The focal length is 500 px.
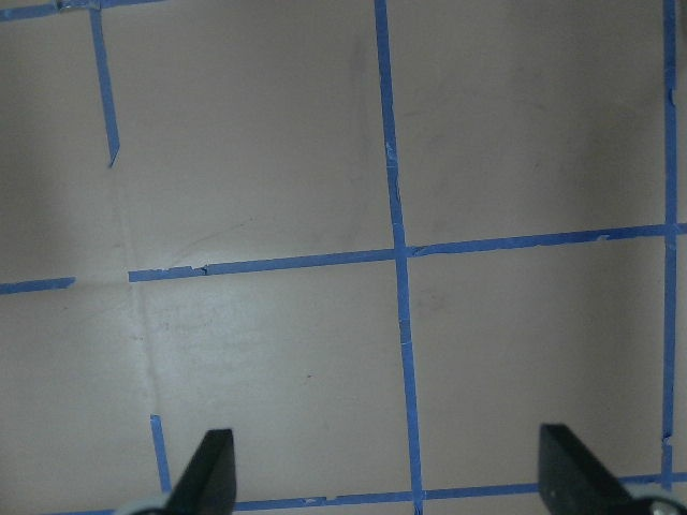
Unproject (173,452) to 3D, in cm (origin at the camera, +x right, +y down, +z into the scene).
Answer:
(-16.9, 19.1, 49.2)

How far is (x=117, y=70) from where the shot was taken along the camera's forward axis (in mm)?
429

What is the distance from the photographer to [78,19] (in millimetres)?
422

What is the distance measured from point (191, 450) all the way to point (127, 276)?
0.182m

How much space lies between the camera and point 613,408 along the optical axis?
47.0 cm

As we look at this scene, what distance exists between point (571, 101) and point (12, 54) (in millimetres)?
482

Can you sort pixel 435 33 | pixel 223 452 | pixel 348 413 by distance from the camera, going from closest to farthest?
pixel 223 452
pixel 435 33
pixel 348 413

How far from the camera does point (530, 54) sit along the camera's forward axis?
41.5 cm

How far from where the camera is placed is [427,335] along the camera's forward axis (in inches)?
18.22

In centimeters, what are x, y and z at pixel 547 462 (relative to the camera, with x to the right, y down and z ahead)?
(5.7, 5.7, 13.9)

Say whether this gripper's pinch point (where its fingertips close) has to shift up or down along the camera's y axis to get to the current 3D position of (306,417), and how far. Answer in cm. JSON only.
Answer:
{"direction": "down", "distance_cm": 9.6}

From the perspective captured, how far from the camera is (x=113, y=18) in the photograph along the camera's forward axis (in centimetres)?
42.1

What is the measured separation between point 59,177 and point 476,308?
0.395 metres

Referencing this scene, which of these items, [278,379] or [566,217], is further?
[278,379]

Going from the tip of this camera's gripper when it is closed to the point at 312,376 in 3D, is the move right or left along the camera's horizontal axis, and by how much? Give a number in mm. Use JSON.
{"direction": "left", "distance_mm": 42}

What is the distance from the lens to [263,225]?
449 mm

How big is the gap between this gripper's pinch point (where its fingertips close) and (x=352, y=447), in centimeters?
34.9

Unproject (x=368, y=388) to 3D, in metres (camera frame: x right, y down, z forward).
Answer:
(0.023, 0.124, 0.474)

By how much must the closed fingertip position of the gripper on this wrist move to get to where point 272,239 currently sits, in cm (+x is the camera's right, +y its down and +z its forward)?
(-7.8, -7.5, 29.1)

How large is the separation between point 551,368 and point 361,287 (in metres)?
0.193

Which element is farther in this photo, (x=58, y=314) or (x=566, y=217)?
(x=58, y=314)

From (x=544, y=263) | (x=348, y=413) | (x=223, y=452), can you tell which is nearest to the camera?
(x=223, y=452)

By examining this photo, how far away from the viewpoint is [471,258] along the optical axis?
0.448 meters

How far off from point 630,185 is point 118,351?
0.491 m

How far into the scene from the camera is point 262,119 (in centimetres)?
43.2

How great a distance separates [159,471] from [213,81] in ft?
1.242

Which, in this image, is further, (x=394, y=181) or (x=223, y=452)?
(x=394, y=181)
